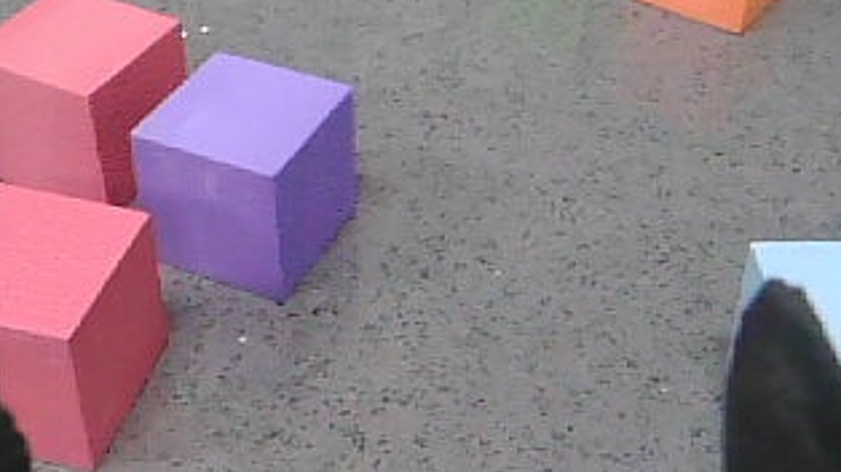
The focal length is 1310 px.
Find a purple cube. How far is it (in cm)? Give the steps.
Location: (245, 162)
Opposite edges: (209, 275), (277, 69)
Size in pixels = sqrt((277 - 209)^2 + (275 - 69)^2) = 217 px
Physical size ≈ 8.1 cm
Depth = focal length * physical size / size in pixels = 1310 * 8.1 / 217 = 48.9 cm
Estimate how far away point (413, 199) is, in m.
0.53
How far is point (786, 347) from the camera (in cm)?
10.2
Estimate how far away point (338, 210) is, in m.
0.51
